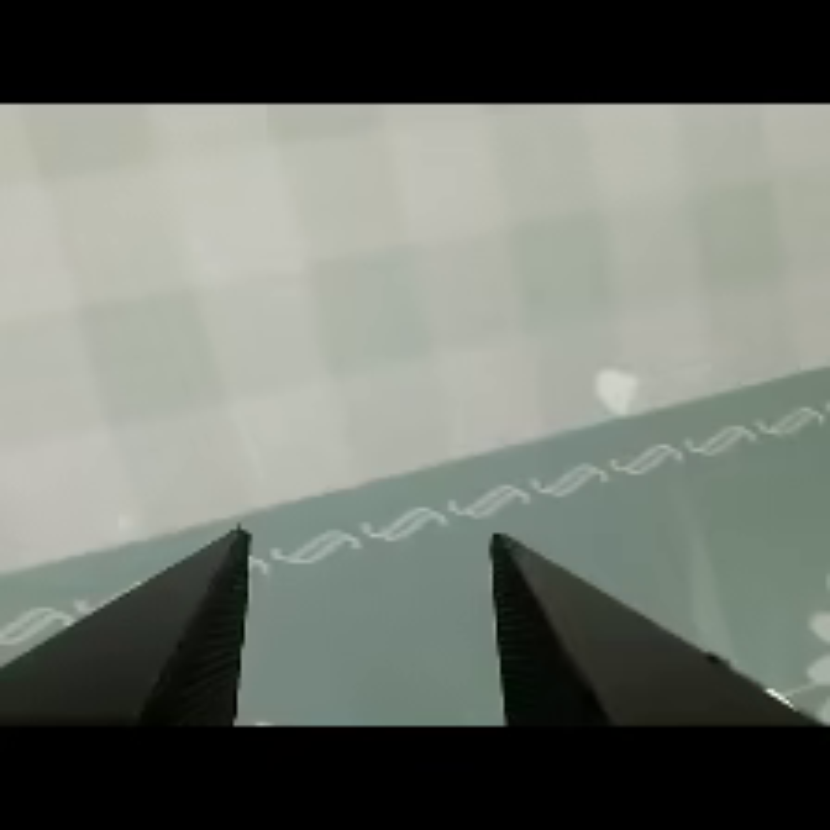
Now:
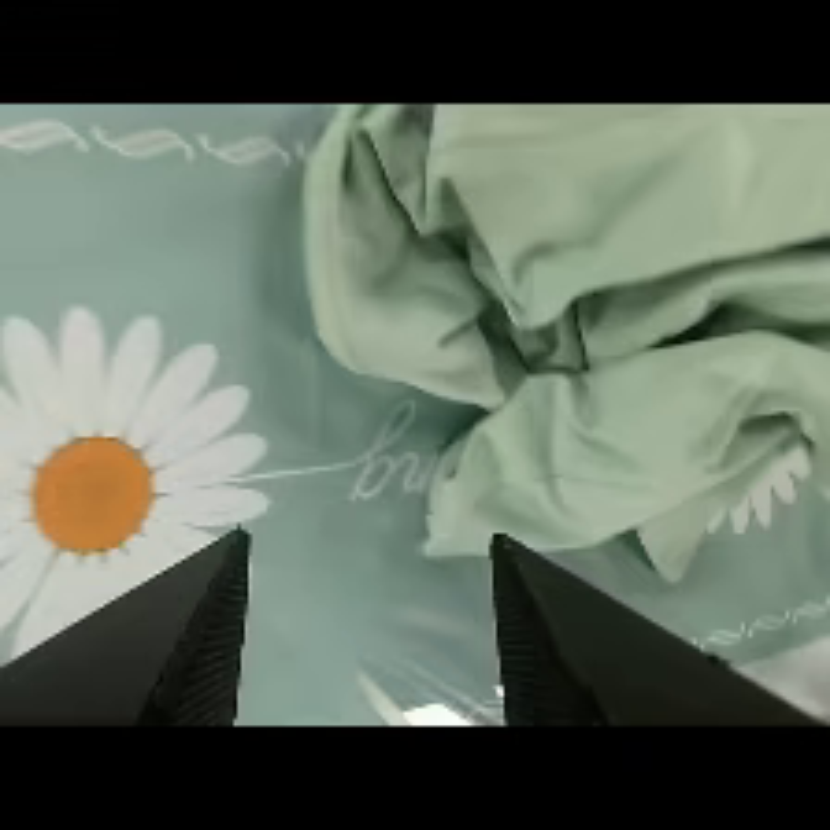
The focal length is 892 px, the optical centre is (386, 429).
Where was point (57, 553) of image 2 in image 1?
out of view
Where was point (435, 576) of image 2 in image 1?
out of view
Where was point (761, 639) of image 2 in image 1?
out of view
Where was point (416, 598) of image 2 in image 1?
out of view
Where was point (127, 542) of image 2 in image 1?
out of view
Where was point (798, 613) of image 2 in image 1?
out of view
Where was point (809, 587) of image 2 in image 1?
out of view
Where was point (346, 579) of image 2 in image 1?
out of view
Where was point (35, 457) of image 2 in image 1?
out of view
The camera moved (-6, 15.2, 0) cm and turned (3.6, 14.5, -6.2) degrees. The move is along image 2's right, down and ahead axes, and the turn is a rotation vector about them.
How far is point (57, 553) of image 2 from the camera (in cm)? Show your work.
Same point in image 1: out of view, so can't triangulate
Estimated depth ≈ 28.3 cm
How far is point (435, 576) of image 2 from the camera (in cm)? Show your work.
Same point in image 1: out of view, so can't triangulate
Estimated depth ≈ 35.7 cm
